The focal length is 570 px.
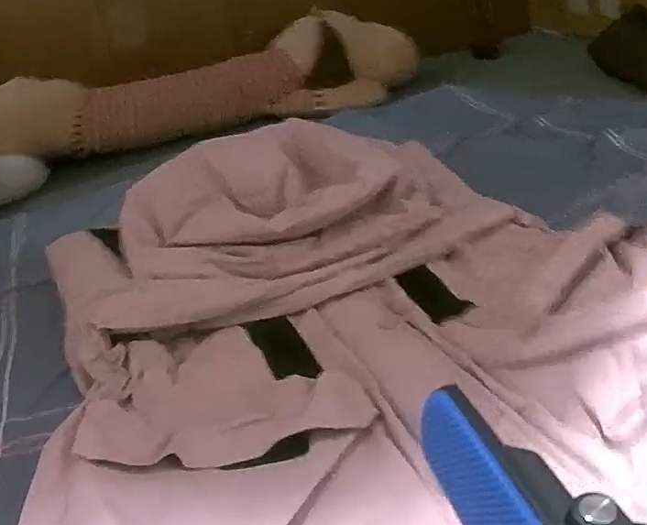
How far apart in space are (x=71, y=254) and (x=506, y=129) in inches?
29.31

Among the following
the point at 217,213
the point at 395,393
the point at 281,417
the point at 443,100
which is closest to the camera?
the point at 281,417

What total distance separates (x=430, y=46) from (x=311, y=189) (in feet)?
4.239

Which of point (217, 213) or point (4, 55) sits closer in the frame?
point (217, 213)

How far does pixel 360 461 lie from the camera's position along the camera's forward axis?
1.094 feet

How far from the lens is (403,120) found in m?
1.062

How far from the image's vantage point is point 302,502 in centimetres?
29.4

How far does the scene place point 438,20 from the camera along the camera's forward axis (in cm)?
165.7

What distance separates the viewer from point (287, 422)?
35.5 cm

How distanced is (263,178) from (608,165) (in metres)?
0.527

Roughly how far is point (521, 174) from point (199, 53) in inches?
39.62

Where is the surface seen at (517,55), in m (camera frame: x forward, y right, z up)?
(1.510, 0.591, 0.581)

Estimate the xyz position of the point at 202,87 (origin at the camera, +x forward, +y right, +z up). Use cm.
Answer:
(119.9, -26.2, 39.2)

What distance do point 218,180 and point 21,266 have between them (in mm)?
384

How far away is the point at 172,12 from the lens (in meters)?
1.371

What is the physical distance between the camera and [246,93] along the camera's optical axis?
1.216m

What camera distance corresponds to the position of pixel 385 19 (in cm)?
159.4

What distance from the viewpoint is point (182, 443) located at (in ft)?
1.098

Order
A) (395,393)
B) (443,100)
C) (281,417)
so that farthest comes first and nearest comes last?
1. (443,100)
2. (395,393)
3. (281,417)

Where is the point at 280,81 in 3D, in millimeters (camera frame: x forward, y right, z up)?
(1230, -87, 408)

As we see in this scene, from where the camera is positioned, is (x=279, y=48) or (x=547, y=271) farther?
(x=279, y=48)

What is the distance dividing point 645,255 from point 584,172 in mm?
361

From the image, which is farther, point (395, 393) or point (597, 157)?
point (597, 157)
